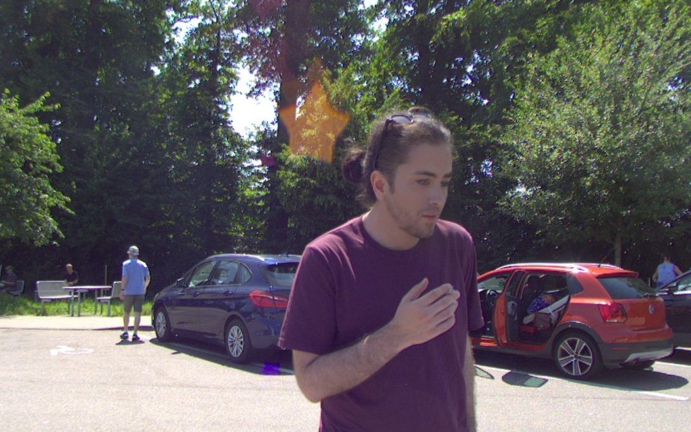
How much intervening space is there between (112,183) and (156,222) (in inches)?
273

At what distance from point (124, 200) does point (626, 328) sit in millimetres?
21694

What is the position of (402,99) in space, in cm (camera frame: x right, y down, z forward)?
(13, -27, 160)

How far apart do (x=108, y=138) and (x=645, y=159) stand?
19.1 meters

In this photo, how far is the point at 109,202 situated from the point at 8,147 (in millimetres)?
6724

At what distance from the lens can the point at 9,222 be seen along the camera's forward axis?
16587 mm

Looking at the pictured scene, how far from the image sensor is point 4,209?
667 inches

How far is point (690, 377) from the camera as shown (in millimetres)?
8769

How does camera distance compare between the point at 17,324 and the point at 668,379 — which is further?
the point at 17,324

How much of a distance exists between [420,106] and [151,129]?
1171 inches

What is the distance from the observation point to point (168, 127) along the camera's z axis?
28.0 m

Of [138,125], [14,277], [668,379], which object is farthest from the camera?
[138,125]

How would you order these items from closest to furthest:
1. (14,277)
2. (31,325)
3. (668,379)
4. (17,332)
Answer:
(668,379) → (17,332) → (31,325) → (14,277)

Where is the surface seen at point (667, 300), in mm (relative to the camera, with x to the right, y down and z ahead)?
(4192, 1102, 8965)

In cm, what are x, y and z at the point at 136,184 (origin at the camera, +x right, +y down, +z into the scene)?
(-899, -131, 2647)

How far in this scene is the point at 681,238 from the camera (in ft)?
70.8

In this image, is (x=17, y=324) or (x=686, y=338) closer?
(x=686, y=338)

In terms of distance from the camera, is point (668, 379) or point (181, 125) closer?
point (668, 379)

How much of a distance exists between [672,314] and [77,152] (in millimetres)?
24372

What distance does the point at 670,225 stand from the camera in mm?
21921

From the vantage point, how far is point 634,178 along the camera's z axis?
691 inches

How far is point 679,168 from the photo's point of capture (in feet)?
54.6

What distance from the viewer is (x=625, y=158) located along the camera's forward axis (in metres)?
17.7
